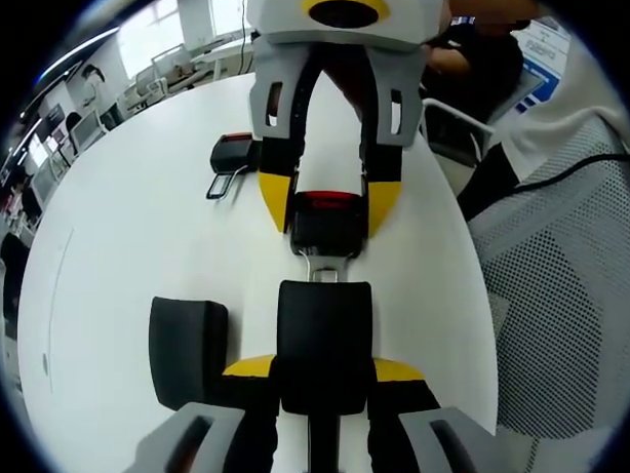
The distance from the camera to point (341, 115) is 255 mm.
In the depth comparison of point (201, 369) and point (467, 235), the closer one is point (201, 369).
Between point (445, 224) and point (285, 339), the one that lies farther from the camera is point (445, 224).
The nearer to the camera, of point (448, 364) and point (231, 145), is point (448, 364).
The estimated distance from point (341, 115) to point (201, 369) is 302 mm.
From point (285, 339) to point (445, 224) it is 160 mm.
